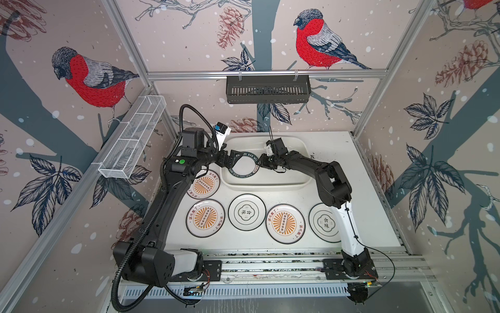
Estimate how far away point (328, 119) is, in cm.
120.0
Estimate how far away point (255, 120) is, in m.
1.205
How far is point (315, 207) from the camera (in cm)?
90.0
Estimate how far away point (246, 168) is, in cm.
104.5
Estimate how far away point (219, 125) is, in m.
0.643
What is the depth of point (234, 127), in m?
1.239
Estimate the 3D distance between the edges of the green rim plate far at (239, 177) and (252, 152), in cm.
17.0
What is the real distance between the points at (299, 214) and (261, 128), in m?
0.599
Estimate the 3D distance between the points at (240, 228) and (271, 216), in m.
0.153
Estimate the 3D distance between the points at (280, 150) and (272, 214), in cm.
30.5
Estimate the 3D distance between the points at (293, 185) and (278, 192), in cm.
11.0
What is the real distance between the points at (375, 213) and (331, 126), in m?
0.557
